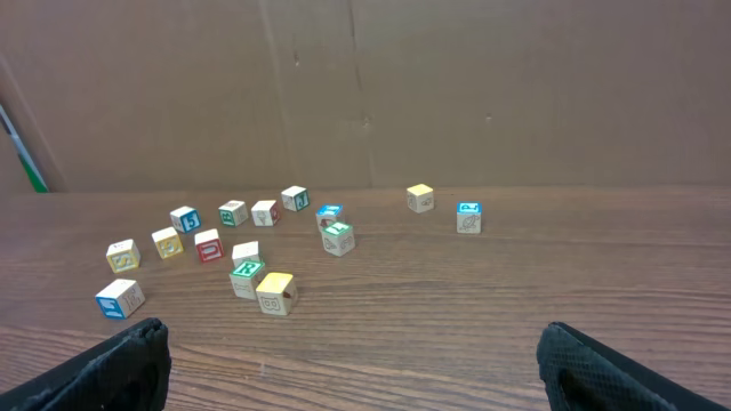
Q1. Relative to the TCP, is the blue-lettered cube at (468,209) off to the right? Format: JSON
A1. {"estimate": true}

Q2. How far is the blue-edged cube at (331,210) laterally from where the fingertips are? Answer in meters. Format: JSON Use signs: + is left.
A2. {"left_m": 0.045}

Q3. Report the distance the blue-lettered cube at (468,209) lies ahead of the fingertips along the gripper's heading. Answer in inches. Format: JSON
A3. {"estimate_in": 14.2}

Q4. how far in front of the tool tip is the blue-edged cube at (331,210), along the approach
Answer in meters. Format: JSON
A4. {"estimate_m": 0.395}

